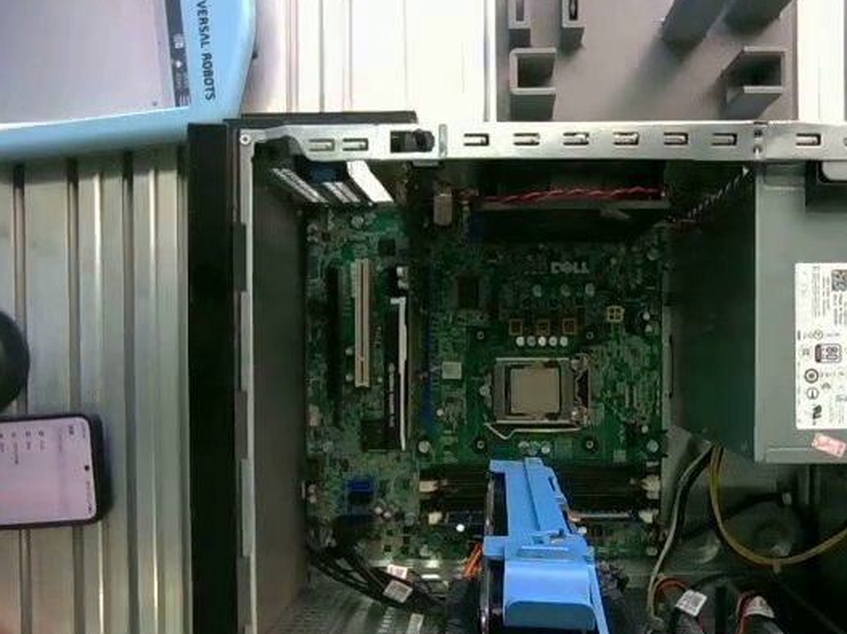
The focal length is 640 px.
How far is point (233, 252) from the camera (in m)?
0.283
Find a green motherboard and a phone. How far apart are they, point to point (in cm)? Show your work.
Green motherboard: at (462, 350), depth: about 43.7 cm
Phone: at (40, 461), depth: about 44.3 cm
Offset in the image plane: about 30.8 cm
Depth offset = 44.3 - 43.7 = 0.6 cm
Straight-line distance = sqrt(offset in the image plane^2 + depth offset^2) = sqrt(30.8^2 + 0.6^2) = 30.8 cm
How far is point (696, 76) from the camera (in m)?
0.442
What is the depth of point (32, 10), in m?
0.427
